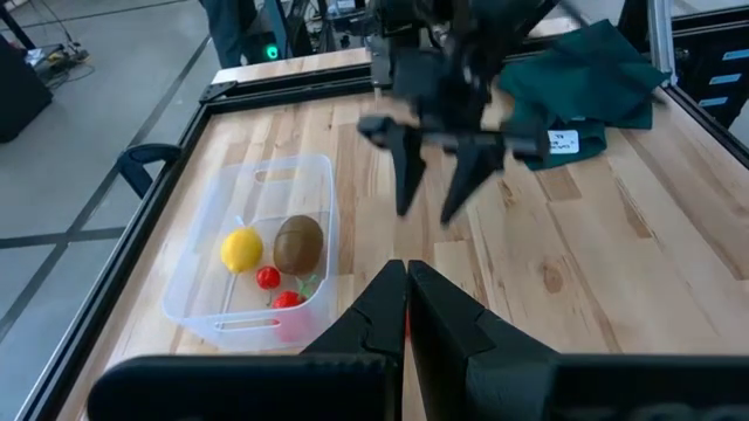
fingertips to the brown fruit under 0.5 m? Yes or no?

Yes

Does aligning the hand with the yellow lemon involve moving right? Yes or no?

No

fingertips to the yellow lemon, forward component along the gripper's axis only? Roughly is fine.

~0.29 m

